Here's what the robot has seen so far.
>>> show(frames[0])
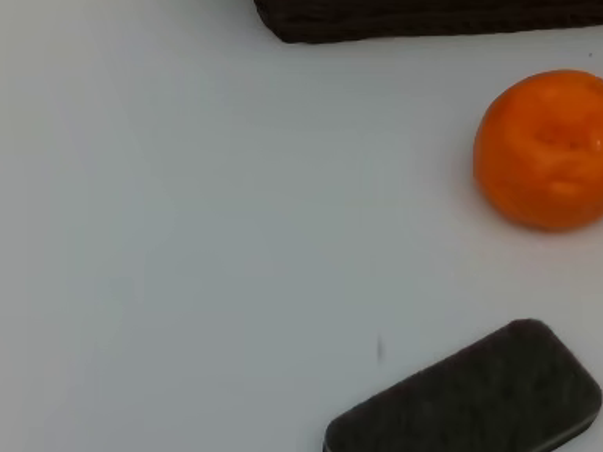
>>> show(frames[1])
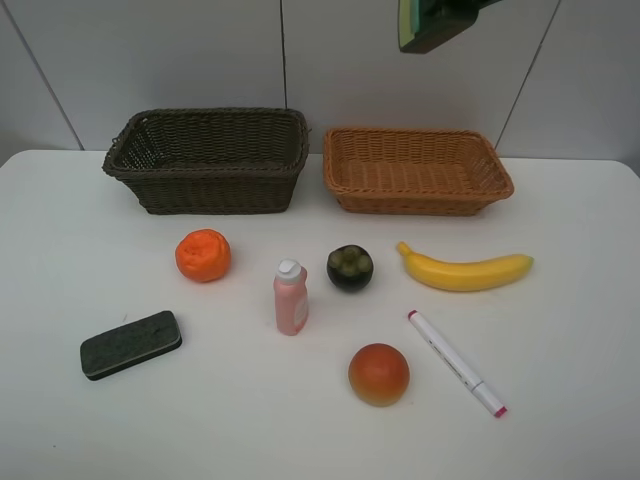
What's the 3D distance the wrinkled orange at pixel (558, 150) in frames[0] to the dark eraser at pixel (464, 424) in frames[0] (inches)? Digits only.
5.1

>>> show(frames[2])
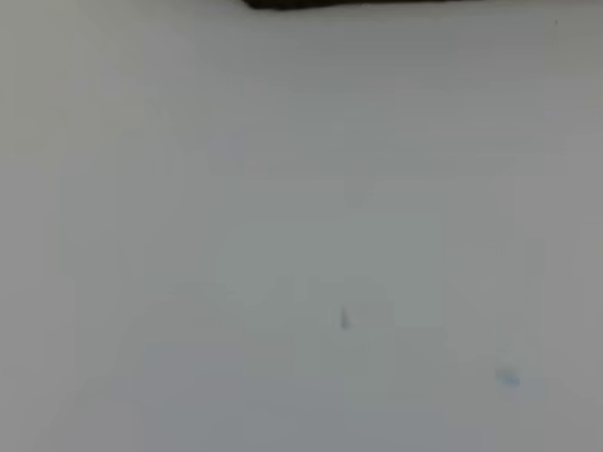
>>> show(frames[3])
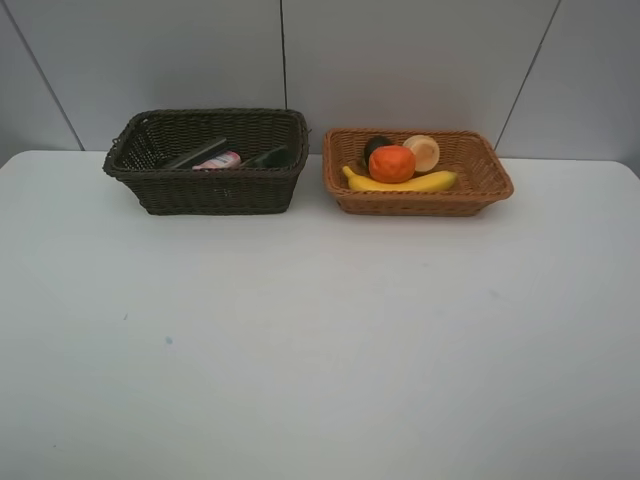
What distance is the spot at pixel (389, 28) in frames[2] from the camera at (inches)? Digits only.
20.5

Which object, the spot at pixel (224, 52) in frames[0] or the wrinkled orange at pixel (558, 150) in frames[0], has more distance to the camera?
spot at pixel (224, 52) in frames[0]

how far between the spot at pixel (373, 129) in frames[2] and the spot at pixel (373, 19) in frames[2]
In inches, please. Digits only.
3.0

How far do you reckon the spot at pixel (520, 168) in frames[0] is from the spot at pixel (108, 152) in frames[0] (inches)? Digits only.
7.9

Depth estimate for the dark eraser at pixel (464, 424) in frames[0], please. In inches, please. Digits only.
15.0

